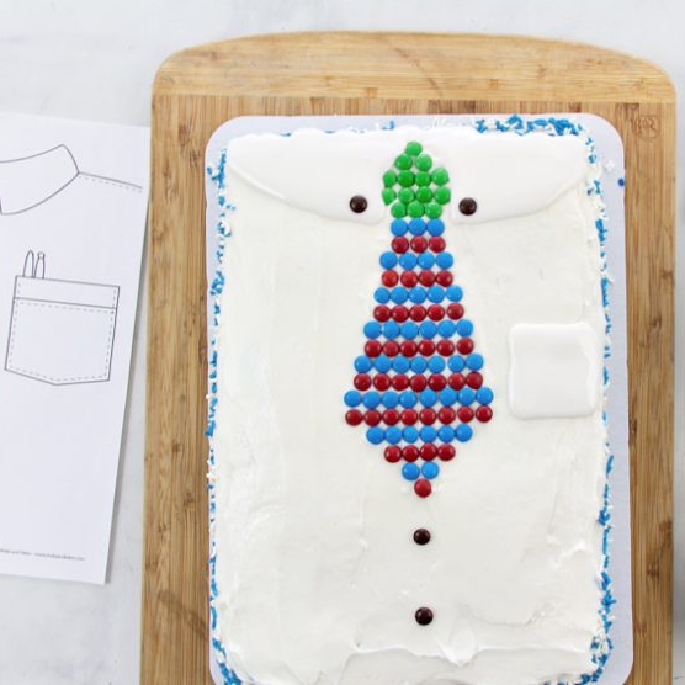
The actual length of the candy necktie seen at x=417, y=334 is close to 21.3 cm.
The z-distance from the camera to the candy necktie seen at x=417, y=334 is 64.4 cm.
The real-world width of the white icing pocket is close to 5.2 cm.
